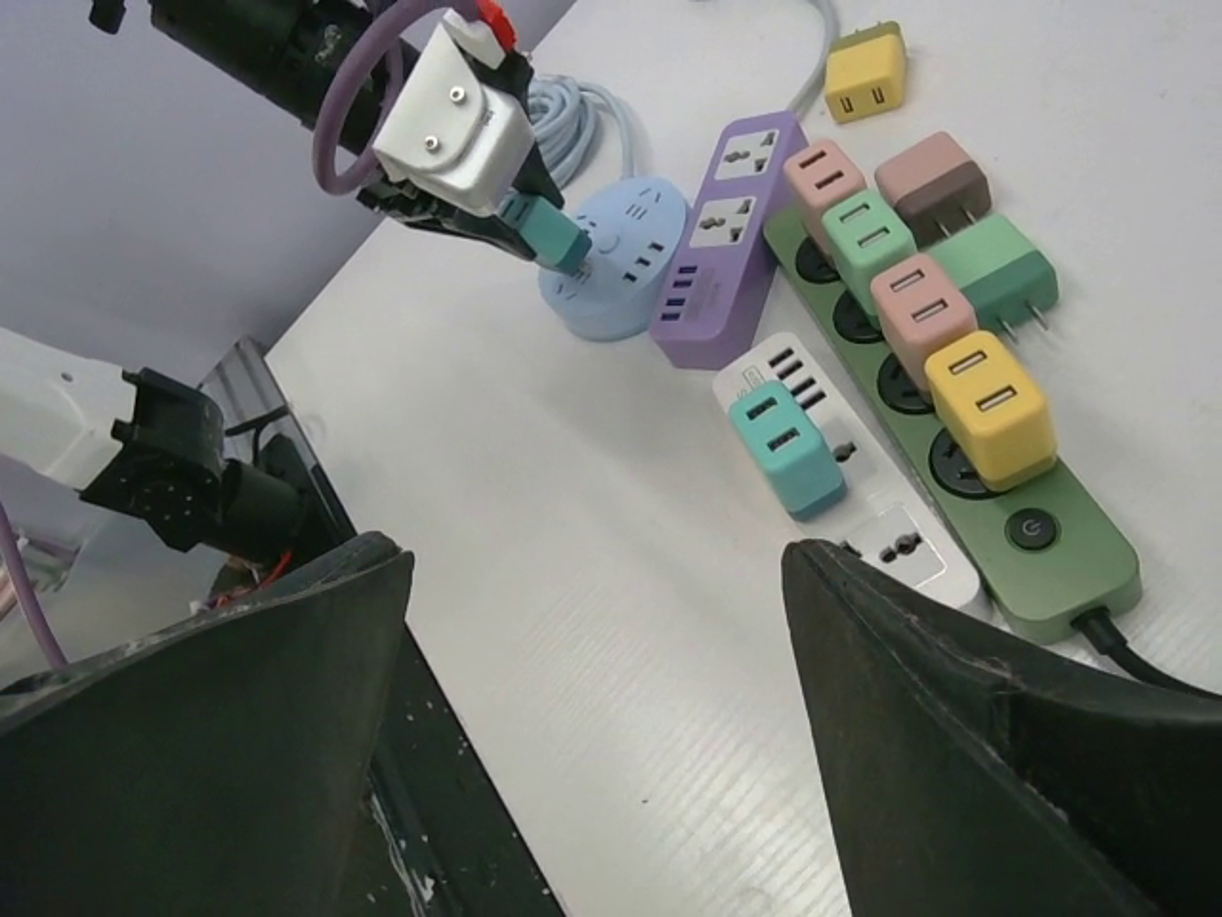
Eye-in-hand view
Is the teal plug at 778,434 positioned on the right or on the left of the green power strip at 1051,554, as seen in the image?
Left
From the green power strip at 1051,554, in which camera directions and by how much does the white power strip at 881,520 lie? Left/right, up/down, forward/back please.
Left: 4.7 cm, then up: 0.9 cm, then forward: 3.6 cm
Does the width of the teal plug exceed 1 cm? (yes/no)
Yes
